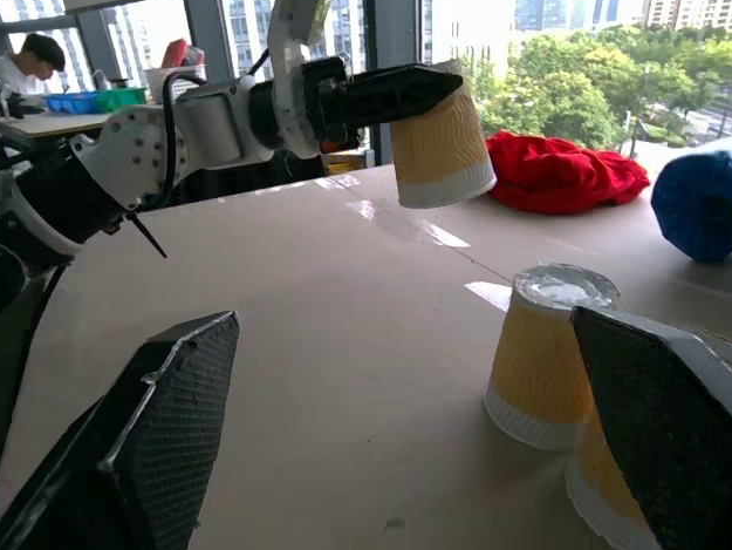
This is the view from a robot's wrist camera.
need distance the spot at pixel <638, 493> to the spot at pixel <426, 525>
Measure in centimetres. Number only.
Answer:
16
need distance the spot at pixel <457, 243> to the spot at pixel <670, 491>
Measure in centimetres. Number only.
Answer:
43
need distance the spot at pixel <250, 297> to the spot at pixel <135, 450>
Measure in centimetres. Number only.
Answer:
37
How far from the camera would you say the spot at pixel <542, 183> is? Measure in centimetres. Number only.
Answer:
56
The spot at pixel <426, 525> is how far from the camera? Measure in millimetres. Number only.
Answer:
218
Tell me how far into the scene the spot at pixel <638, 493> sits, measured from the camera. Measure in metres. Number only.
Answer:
0.08
